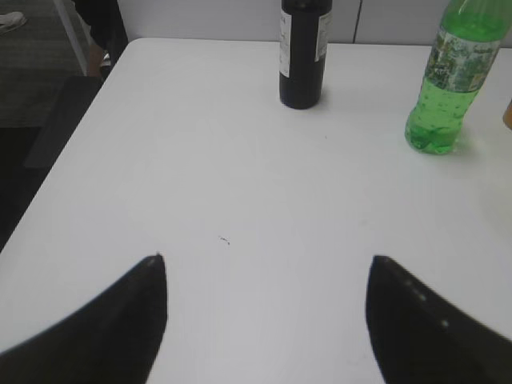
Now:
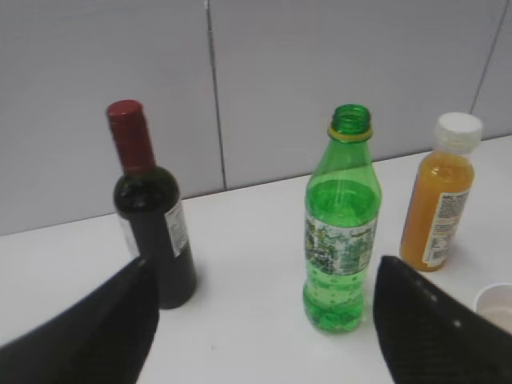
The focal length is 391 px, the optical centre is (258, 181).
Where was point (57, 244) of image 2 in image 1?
[218, 51]
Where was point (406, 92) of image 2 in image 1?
out of view
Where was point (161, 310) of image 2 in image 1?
[291, 109]
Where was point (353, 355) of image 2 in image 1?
[435, 170]
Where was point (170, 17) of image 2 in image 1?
out of view
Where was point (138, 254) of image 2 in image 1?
[290, 52]
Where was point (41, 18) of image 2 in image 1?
out of view
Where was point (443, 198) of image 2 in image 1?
out of view
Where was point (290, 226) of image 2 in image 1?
[407, 81]
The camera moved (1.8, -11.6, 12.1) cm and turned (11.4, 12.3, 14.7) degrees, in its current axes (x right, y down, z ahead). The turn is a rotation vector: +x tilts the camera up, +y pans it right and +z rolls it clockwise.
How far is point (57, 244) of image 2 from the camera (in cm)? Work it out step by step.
Match in image 1: (218, 51)
Lens distortion: small
With the camera's turn undone = (218, 51) rotated by (-11.4, -12.3, -14.7) degrees = (111, 153)
Disparity in y = 153 - 244 = -91 px
Pixels from centre = 153 - 181 = -28 px
Depth = (focal length * move down - pixels from centre * move ahead) / disparity = (391 * (-11.6) - (-28) * 12.1) / (-91) = (-4535.6 - (-338.8)) / (-91) = -4196.8 / (-91) = 46.1 cm
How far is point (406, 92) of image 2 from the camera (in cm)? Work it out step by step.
Match in image 1: out of view, so can't triangulate
Depth by eye: about 56.4 cm
